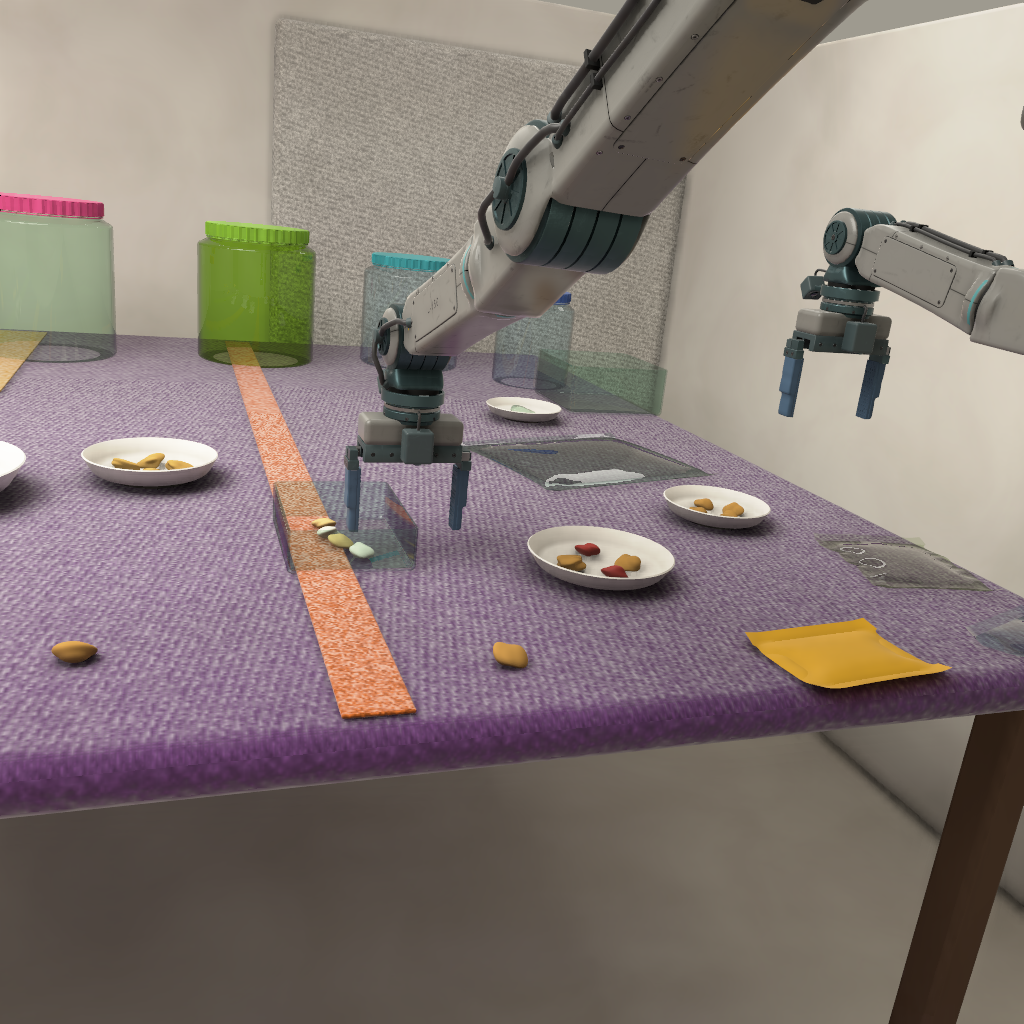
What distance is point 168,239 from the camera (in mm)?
2482

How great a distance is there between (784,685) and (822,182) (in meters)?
1.774

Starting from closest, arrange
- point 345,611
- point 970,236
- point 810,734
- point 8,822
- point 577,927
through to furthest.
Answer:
point 345,611
point 577,927
point 8,822
point 970,236
point 810,734

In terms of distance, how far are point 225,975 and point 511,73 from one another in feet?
7.542

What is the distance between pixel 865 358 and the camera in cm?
213.5

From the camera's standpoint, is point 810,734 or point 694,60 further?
point 810,734

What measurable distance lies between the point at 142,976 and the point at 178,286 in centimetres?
175.3

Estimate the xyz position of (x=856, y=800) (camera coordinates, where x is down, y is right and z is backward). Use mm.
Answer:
(627, 749, -2040)

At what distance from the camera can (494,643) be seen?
2.904ft

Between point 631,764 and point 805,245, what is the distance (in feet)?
4.371

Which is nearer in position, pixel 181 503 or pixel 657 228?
pixel 181 503

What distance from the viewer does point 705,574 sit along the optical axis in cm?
112.0

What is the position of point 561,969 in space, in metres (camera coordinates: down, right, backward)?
(0.731, 0.079, -1.499)

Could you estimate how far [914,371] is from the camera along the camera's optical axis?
1.994 meters

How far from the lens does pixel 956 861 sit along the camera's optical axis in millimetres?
1141

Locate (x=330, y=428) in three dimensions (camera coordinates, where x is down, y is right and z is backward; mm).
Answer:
(-145, -315, -1627)

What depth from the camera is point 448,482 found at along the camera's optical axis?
1.382 m

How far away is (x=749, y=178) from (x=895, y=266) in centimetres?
164.8

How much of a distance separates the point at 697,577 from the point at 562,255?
1.766 ft

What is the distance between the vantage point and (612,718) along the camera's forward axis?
0.790 metres

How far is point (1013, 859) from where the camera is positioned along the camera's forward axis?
1769 millimetres

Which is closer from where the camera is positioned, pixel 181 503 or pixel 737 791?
pixel 181 503

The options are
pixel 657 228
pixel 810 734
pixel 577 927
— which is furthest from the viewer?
pixel 657 228
